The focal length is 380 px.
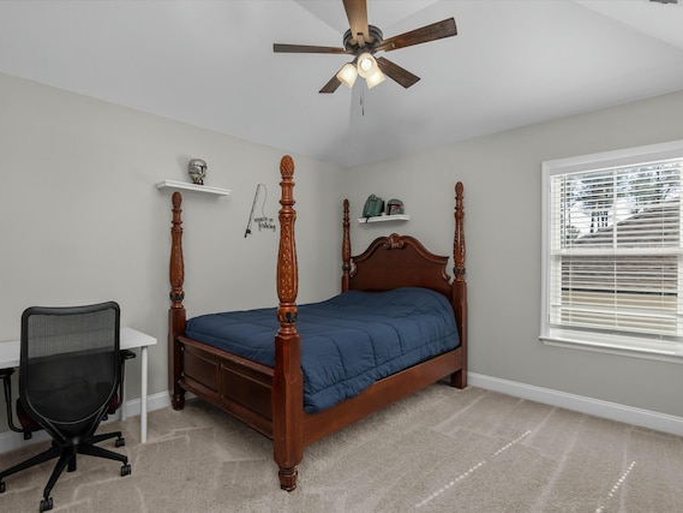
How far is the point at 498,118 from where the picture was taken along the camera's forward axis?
352 centimetres

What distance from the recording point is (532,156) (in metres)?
3.48

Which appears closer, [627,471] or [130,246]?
[627,471]

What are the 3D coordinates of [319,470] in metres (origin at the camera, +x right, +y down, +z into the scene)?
(-0.13, 1.28, 2.25)

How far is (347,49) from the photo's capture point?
216 cm

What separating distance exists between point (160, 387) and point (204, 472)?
126 cm

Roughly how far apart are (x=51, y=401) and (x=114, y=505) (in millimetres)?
622

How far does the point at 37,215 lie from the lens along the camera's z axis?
101 inches

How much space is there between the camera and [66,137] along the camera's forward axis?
2.69m

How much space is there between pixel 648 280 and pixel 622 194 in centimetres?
70

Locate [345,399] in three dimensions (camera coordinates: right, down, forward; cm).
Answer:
(2, 89, 234)

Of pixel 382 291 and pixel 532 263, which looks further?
pixel 382 291

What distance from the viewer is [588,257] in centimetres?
325

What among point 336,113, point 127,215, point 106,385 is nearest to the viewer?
point 106,385

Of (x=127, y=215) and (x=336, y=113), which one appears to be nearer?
(x=127, y=215)

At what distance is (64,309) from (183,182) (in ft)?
5.62

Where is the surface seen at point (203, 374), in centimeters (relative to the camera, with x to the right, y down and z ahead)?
(-106, 90, 283)

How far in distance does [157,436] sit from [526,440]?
102 inches

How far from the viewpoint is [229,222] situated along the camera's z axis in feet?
12.2

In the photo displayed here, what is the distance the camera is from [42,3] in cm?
222

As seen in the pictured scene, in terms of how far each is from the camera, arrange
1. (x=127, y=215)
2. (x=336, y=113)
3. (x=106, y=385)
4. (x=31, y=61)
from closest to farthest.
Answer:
(x=106, y=385), (x=31, y=61), (x=127, y=215), (x=336, y=113)

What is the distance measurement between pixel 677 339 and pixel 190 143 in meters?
4.23

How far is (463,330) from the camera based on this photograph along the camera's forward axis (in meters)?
3.72
